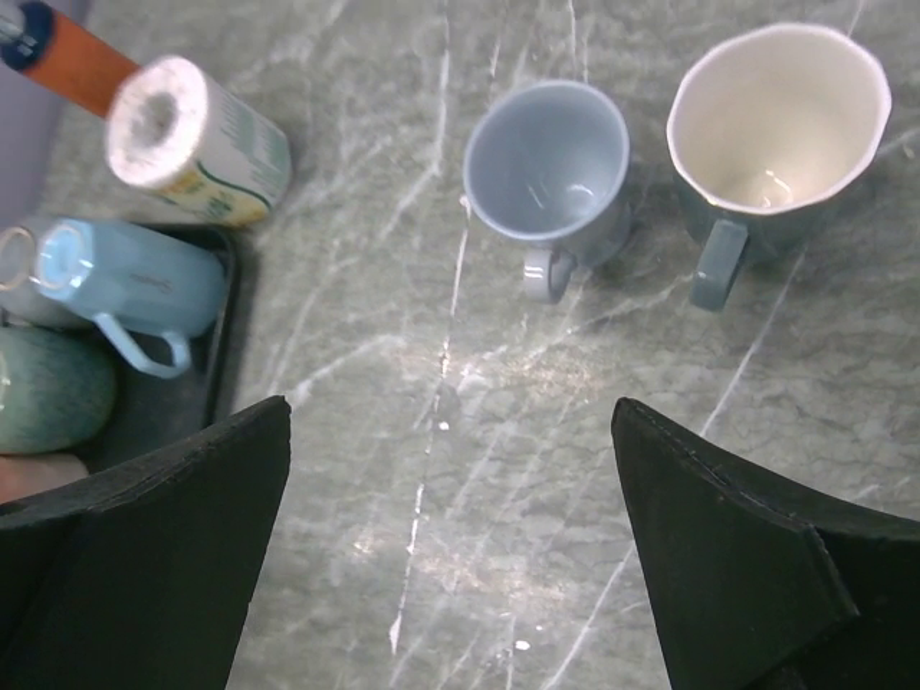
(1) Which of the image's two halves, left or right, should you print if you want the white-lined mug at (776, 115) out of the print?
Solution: left
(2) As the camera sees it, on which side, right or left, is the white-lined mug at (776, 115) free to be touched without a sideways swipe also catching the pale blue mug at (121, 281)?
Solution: right
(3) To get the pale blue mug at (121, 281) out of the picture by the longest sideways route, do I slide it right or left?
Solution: right
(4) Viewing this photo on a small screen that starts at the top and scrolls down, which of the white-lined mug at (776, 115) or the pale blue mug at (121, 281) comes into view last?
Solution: the pale blue mug
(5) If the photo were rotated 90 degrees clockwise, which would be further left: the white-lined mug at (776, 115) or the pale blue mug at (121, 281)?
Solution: the pale blue mug
